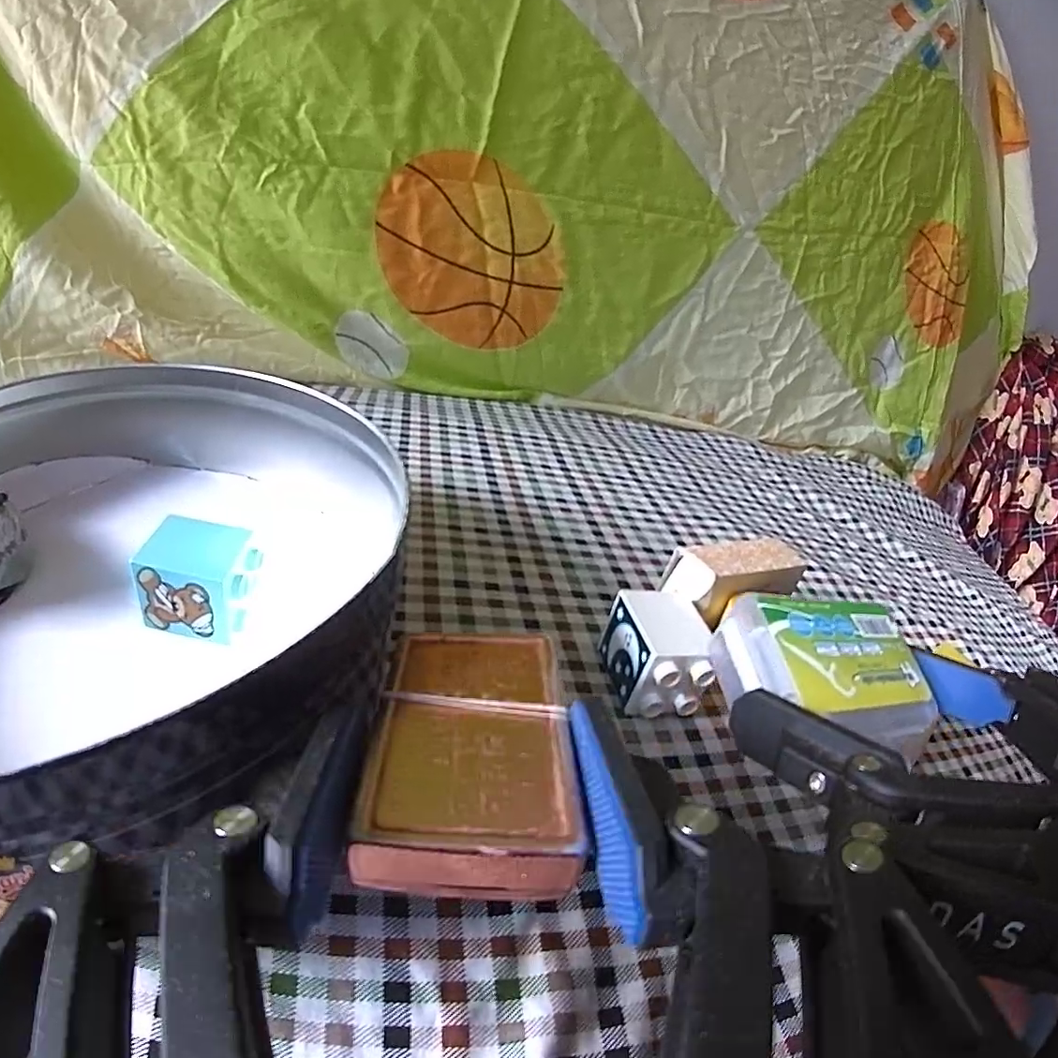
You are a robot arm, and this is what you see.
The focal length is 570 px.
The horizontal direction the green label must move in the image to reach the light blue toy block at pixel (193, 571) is left.
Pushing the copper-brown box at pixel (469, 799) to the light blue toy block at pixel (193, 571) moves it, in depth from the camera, farther
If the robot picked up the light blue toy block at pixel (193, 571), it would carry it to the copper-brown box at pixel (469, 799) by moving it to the right in the frame.
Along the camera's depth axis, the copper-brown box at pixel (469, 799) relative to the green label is closer.
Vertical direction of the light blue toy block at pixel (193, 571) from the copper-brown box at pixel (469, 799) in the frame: up
